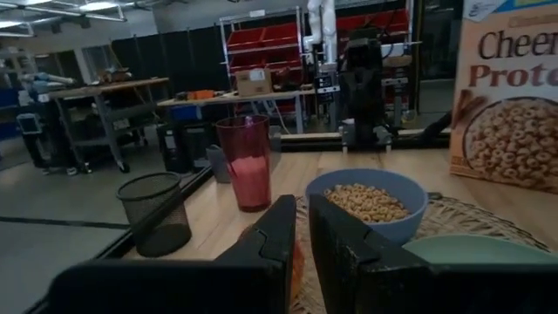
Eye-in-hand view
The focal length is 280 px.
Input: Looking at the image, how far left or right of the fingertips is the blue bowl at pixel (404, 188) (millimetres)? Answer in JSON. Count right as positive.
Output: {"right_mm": 158}
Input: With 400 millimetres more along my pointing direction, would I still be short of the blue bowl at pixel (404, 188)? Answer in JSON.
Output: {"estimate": false}
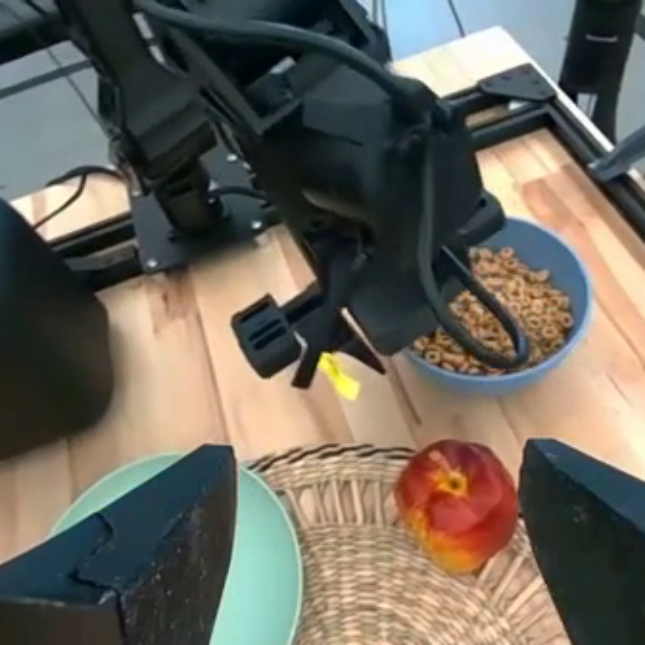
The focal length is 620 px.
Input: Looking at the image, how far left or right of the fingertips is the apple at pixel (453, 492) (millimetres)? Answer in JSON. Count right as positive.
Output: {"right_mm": 63}
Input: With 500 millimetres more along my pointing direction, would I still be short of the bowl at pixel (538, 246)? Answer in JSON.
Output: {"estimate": false}
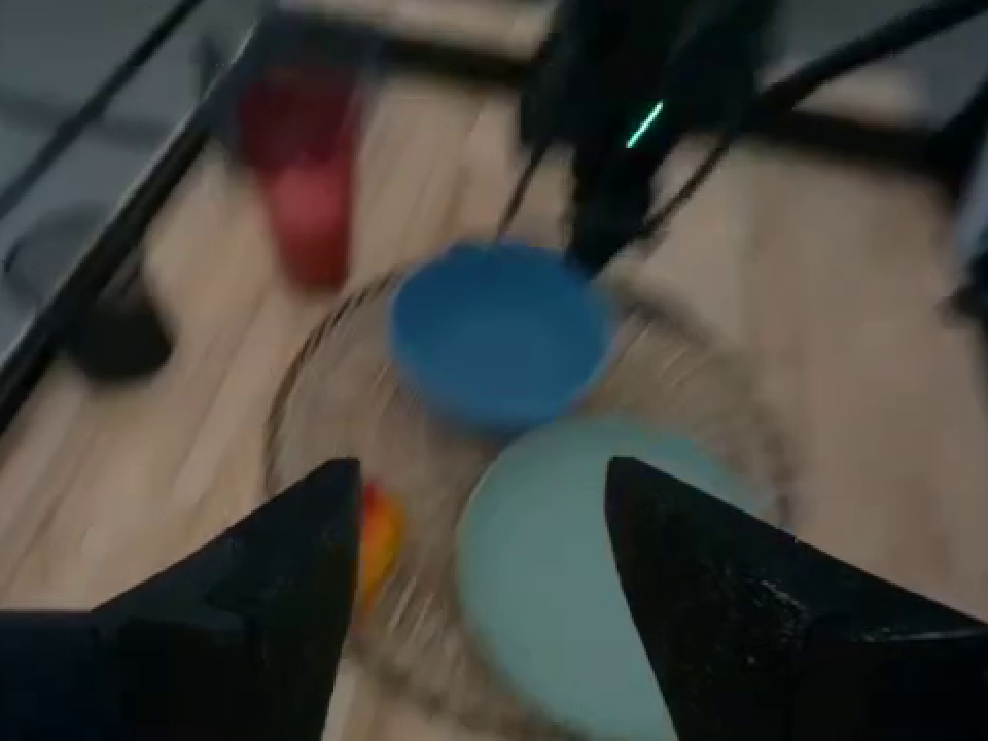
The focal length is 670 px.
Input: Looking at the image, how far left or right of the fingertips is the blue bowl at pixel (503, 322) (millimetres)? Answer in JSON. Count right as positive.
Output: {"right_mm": 40}
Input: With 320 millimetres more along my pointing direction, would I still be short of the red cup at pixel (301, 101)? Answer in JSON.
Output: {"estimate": true}
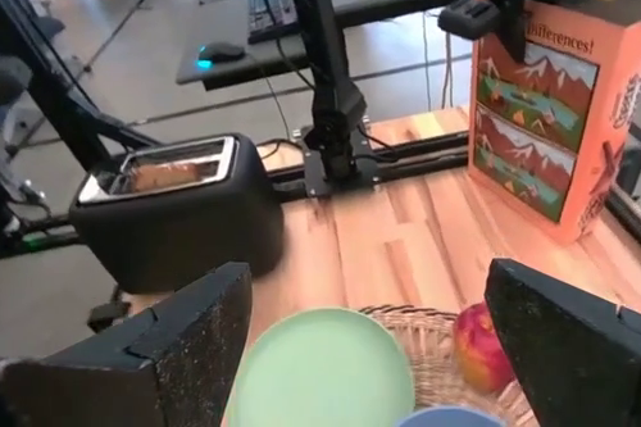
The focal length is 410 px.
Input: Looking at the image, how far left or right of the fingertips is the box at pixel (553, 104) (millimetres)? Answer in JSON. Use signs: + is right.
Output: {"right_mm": 235}
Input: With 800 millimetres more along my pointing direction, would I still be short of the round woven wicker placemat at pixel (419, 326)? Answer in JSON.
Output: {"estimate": false}
